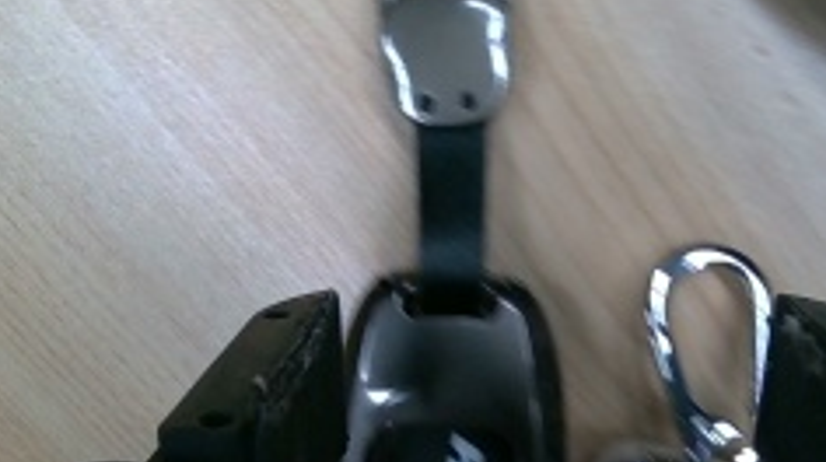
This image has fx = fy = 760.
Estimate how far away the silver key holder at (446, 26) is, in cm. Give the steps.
True size ≈ 1.9 cm
Opposite edges: (383, 14), (505, 14)
Size in pixels = 505 - 383 = 122 px
Depth = focal length × true size / size in pixels = 760 × 1.9 / 122 = 11.8 cm
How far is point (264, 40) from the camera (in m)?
0.13
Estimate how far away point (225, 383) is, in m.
0.07
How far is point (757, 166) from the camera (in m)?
0.13
